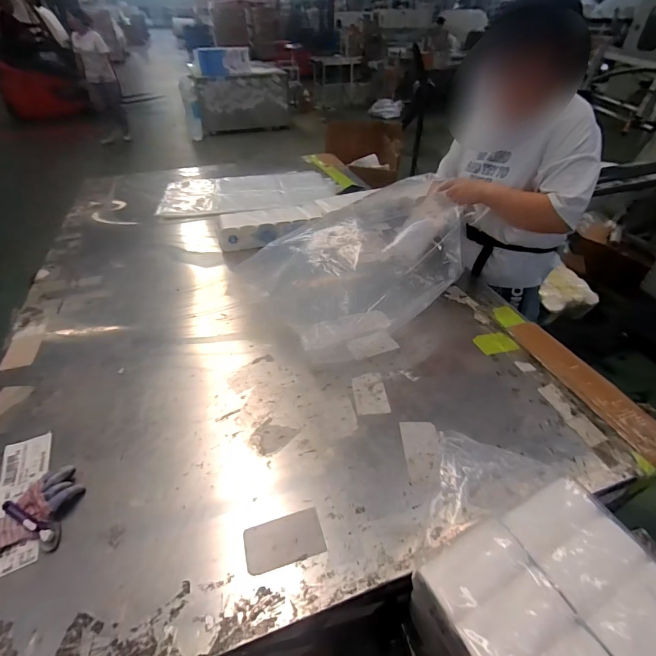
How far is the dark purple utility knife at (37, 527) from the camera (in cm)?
61.2
